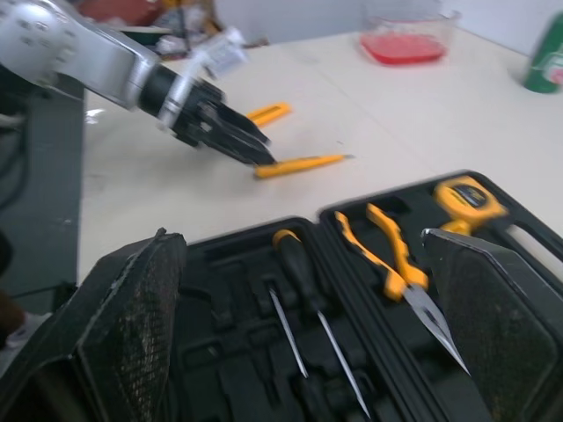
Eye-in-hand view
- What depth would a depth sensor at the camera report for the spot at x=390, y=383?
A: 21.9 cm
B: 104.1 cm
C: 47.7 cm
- A
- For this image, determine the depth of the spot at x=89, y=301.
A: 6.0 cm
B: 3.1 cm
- A
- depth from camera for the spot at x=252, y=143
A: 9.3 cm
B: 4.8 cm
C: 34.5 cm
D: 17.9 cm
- C
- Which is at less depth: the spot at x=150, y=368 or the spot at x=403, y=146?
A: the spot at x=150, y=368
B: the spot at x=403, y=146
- A
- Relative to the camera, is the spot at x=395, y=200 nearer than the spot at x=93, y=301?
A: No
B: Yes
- A
